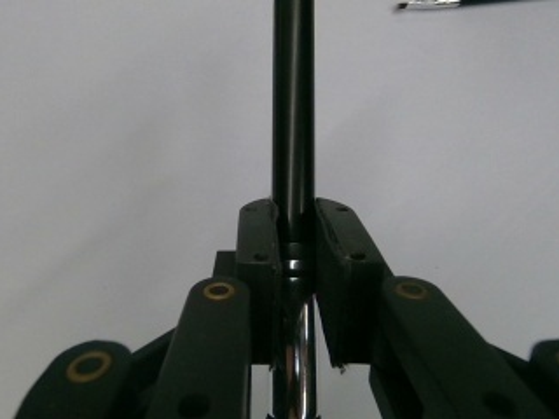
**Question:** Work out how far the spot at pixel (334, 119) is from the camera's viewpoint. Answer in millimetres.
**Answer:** about 203 mm

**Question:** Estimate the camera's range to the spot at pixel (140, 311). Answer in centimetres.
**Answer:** about 17.3 cm

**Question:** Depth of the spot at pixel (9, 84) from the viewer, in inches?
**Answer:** about 8.0 in

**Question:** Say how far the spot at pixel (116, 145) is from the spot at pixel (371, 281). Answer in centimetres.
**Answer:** about 16.9 cm

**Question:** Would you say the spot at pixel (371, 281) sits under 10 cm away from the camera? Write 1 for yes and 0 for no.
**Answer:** 1

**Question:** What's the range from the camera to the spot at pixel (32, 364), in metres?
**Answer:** about 0.164 m

